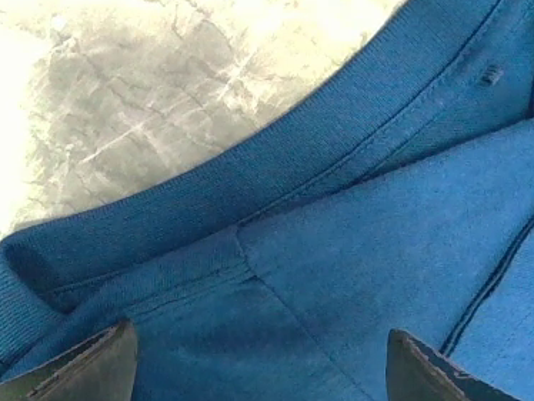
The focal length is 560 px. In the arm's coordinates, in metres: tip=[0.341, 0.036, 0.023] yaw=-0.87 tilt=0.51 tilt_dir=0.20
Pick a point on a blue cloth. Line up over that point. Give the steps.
Blue cloth: at (506, 187)
Where the gripper would land: (250, 320)
Gap right in the image ≈ 0.072 m
Gap up in the image ≈ 0.035 m
Image right, in the arm's axes = (cos(yaw), sin(yaw)) = (cos(-0.87), sin(-0.87)) = (0.645, -0.764)
Image up, in the arm's axes = (-sin(yaw), cos(yaw)) = (0.764, 0.645)
Move = gap right × image right + gap up × image up = 0.072 × (0.645, -0.764) + 0.035 × (0.764, 0.645) = (0.073, -0.032) m
Goal = tip + move = (0.341, 0.036) + (0.073, -0.032) = (0.414, 0.004) m
Length of the move = √(0.073² + (-0.032)²) = 0.080 m
Already lined up (within 0.02 m)? 0.080 ≥ 0.02, so no
